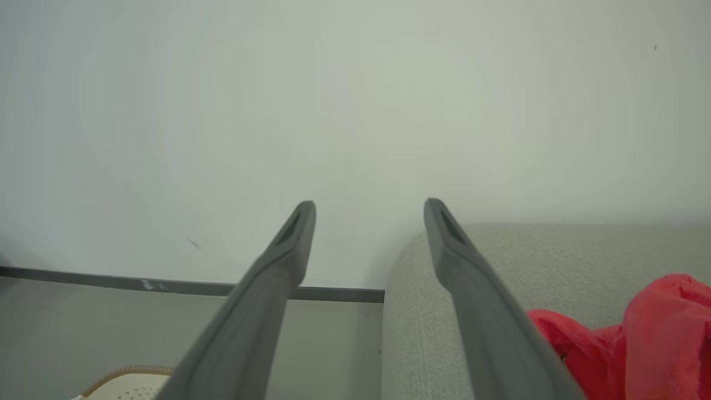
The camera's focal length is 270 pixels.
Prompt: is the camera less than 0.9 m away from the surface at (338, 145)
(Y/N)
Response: Y

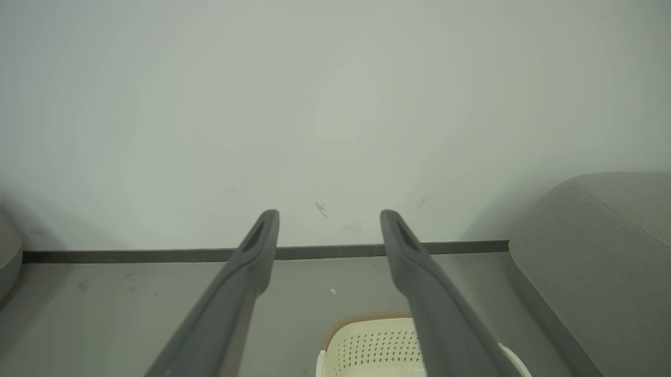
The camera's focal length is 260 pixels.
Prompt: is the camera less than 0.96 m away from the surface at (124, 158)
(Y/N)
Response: Y

